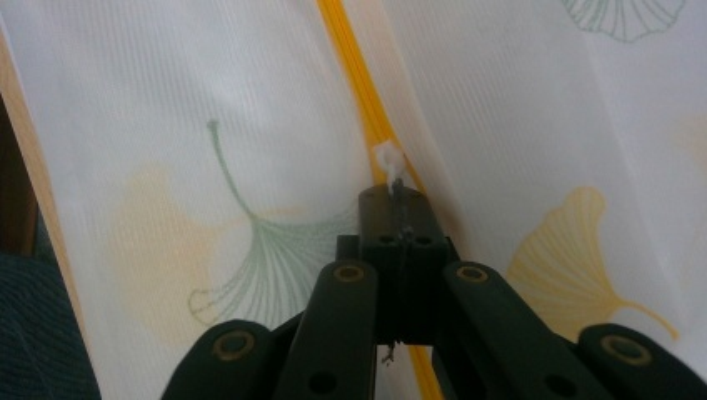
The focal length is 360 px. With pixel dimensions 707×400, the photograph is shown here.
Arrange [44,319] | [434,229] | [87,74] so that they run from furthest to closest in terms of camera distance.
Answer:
[44,319] → [87,74] → [434,229]

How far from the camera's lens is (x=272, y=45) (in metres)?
0.116

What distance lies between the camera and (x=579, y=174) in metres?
0.121

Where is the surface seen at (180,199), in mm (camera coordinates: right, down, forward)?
(-56, 0, 119)

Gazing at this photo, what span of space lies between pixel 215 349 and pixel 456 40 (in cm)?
11.2

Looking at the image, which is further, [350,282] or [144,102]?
[144,102]

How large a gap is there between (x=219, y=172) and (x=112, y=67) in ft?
0.152

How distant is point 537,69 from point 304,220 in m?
0.091

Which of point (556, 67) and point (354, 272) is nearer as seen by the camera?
point (354, 272)

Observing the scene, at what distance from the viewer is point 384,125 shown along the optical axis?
0.102m

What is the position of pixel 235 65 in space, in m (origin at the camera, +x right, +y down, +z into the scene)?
(-0.037, -0.043, 0.115)

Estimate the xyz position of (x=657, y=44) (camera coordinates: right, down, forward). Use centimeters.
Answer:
(10.0, -5.1, 11.8)

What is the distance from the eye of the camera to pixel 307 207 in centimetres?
10.4

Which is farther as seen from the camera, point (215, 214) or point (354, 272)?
point (215, 214)

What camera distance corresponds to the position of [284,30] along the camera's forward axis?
11.6 cm

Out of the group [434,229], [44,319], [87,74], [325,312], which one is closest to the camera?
[325,312]

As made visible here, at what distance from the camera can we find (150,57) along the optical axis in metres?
0.113

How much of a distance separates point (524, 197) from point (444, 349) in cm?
6.2

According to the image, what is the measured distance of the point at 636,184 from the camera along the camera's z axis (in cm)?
11.7

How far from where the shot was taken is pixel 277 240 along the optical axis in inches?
4.80

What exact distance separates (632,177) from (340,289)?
4.27 inches

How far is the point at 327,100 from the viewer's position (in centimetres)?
9.9

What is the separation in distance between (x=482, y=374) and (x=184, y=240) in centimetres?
9.9
